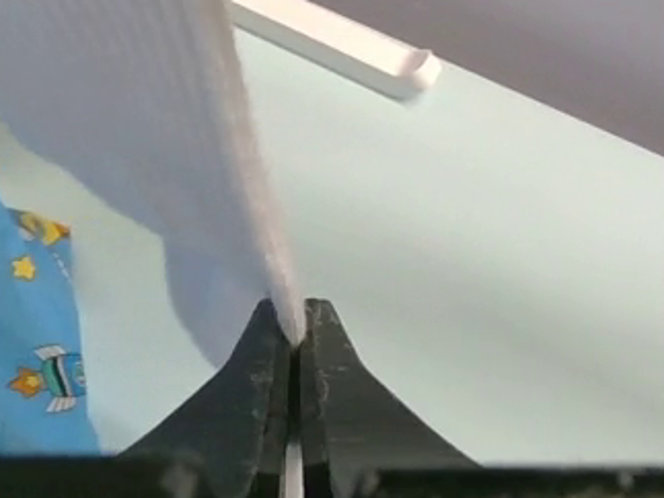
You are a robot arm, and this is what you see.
distance from camera to point (648, 17)? Answer: 54.9 cm.
distance from camera to point (584, 381)? Answer: 45.0 cm.
distance from camera to point (432, 231)? Answer: 48.7 cm.
distance from camera to point (95, 328)? Answer: 41.4 cm.
distance from camera to point (461, 161)? Answer: 52.3 cm.
distance from camera to point (338, 385)? Answer: 10.0 cm.
Can you estimate how far point (311, 140) is from point (432, 231)? Answer: 9.7 cm.
